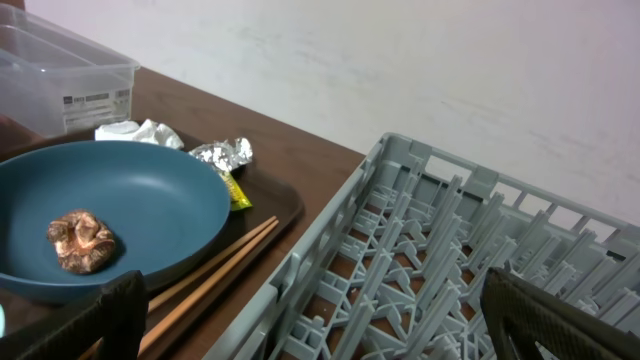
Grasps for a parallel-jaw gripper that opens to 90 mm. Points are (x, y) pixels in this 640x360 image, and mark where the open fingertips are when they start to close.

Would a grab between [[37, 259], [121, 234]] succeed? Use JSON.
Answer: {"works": true}

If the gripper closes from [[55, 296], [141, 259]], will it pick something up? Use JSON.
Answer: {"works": false, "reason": "misses"}

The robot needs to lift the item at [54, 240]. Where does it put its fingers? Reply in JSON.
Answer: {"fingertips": [[38, 261], [122, 234]]}

